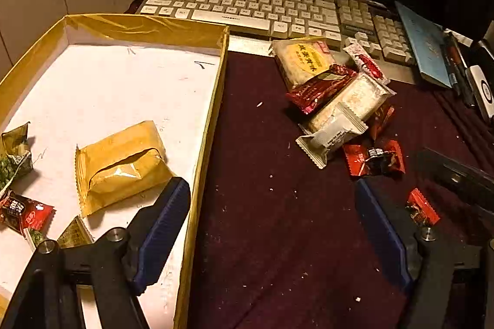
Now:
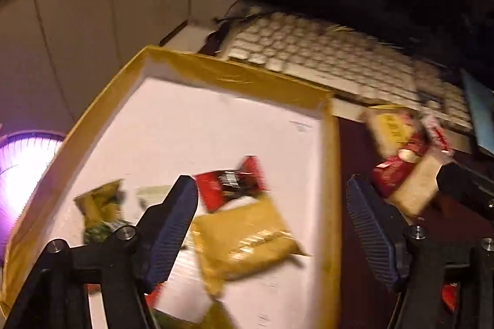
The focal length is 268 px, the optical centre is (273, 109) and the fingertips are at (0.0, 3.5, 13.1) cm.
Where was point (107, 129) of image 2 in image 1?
[29, 93]
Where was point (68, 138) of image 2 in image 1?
out of view
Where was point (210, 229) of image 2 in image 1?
[91, 154]
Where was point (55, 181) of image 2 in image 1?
out of view
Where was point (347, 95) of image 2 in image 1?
[256, 32]
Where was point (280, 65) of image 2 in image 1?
[187, 13]
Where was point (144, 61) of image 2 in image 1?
[64, 29]
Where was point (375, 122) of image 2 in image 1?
[284, 52]
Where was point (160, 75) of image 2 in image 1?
[80, 40]
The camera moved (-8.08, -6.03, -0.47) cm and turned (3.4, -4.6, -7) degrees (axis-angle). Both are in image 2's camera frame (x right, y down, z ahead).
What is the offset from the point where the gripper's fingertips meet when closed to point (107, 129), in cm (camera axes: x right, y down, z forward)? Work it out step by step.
In image 1: (29, 93)
Lens distortion: too large to triangulate
Estimated depth ≈ 23.4 cm
Right of the camera ≈ -16.8 cm
Down from the camera ≈ 2.0 cm
From the fingertips = (right, down, depth) − fingertips = (-16.8, 2.0, 23.4) − (0.0, 3.5, 13.1) = (-16.8, -1.5, 10.3) cm
If I closed now, would that point be between the fingertips? no
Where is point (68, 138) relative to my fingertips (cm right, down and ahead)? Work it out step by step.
In image 1: out of view, so can't triangulate
Estimated depth ≈ 17.3 cm
Right of the camera ≈ -16.9 cm
Down from the camera ≈ 2.3 cm
From the fingertips = (right, down, depth) − fingertips = (-16.9, 2.3, 17.3) − (0.0, 3.5, 13.1) = (-16.9, -1.2, 4.2) cm
If I closed now, would that point be between the fingertips? no
